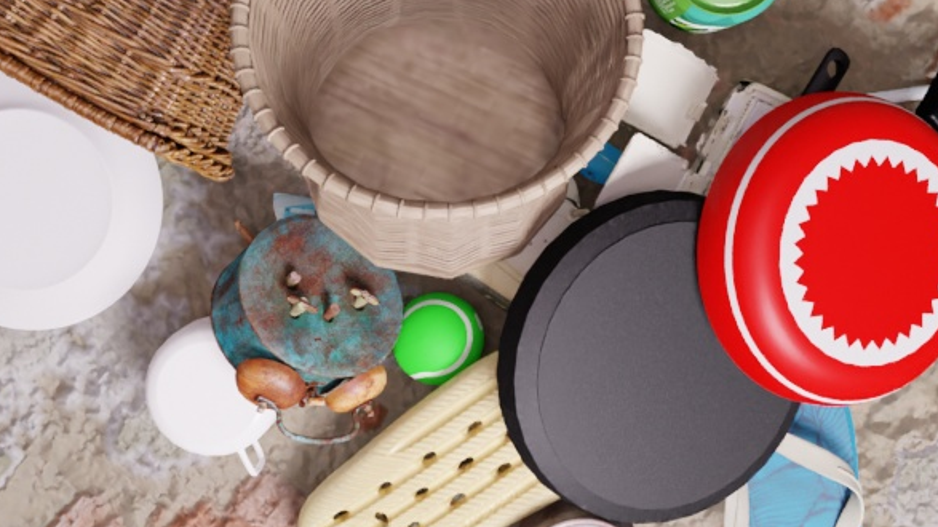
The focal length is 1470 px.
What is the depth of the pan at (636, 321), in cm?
97.4
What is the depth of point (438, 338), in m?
1.002
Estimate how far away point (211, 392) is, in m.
0.999
